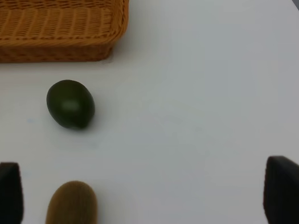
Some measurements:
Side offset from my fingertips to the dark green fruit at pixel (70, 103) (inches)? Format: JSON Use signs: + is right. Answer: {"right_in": -3.1}
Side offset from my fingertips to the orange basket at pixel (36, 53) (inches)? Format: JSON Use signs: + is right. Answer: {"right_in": -5.9}
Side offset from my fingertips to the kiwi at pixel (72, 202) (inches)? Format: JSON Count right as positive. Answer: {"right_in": -2.5}
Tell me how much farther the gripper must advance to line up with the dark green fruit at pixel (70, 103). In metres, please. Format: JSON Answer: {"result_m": 0.292}
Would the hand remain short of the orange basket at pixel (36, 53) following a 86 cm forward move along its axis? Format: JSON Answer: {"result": false}
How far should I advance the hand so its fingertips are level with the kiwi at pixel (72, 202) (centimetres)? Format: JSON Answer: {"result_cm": 18.1}
